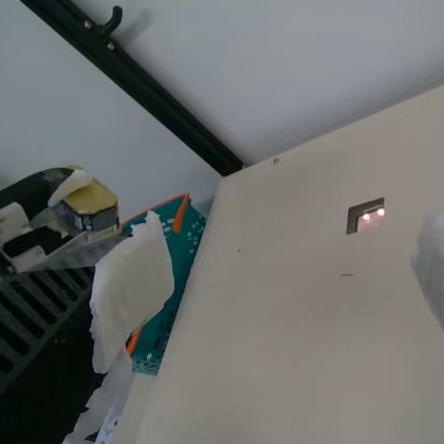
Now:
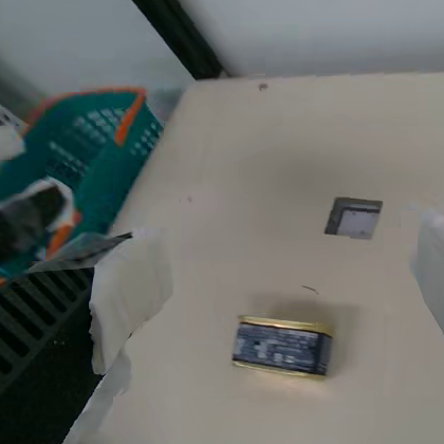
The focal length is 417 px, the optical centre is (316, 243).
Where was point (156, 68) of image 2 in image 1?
[193, 180]
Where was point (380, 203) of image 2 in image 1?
[382, 200]
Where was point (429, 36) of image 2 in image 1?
[385, 83]
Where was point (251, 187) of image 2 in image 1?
[283, 227]
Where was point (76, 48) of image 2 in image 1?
[131, 186]
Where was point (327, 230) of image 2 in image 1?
[347, 232]
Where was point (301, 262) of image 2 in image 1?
[335, 261]
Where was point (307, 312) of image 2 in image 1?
[348, 292]
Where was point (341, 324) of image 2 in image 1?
[377, 289]
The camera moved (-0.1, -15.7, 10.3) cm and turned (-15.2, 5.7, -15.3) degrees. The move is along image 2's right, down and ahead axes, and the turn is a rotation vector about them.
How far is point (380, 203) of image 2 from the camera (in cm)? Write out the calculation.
Match in image 1: (382, 200)
Lens distortion: small
With the camera's turn undone = (382, 200) rotated by (15.2, -5.7, 15.3) degrees = (368, 100)
Disparity in y = 100 - 203 = -103 px
Pixels from centre = 100 - 243 = -143 px
Depth = (focal length * move down - pixels from centre * move ahead) / disparity = (417 * (-15.7) - (-143) * 10.3) / (-103) = (-6546.9 - (-1472.9)) / (-103) = -5074 / (-103) = 49.3 cm
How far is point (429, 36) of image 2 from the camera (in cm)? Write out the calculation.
Match in image 1: (385, 83)
Lens distortion: small
With the camera's turn undone = (385, 83) rotated by (15.2, -5.7, 15.3) degrees = (411, -33)
Disparity in y = -33 - 36 = -69 px
Pixels from centre = -33 - 243 = -276 px
Depth = (focal length * move down - pixels from centre * move ahead) / disparity = (417 * (-15.7) - (-276) * 10.3) / (-69) = (-6546.9 - (-2842.8)) / (-69) = -3704.1 / (-69) = 53.7 cm
